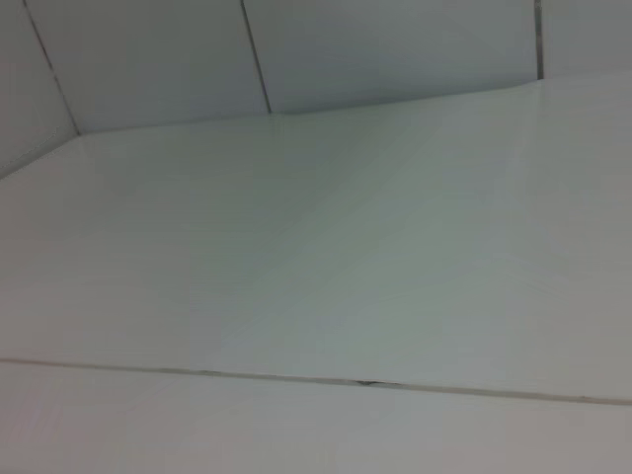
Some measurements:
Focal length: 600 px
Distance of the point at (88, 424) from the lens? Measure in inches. 14.6
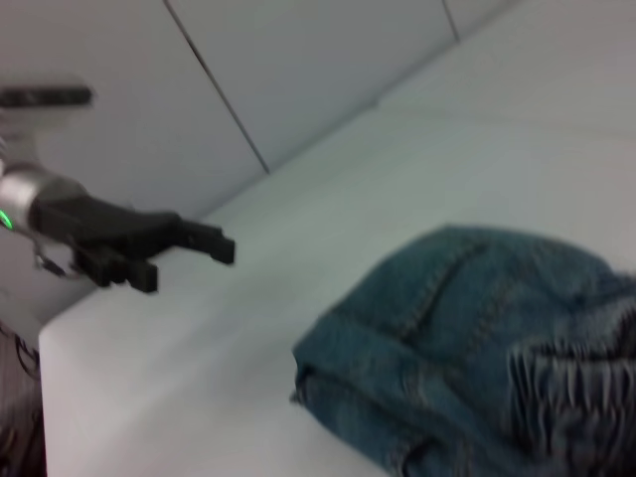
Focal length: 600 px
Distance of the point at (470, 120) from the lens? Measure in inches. 28.3
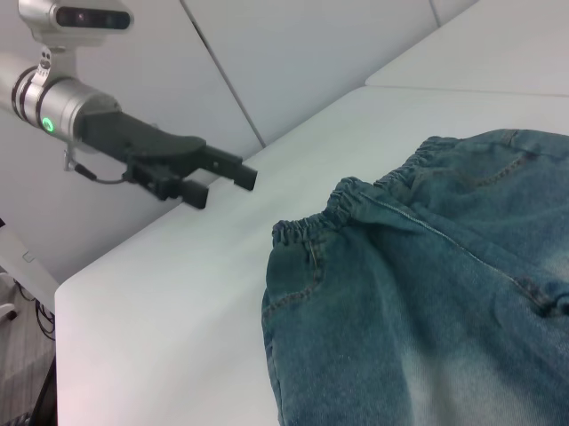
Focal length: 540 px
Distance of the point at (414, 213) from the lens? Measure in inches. 19.1
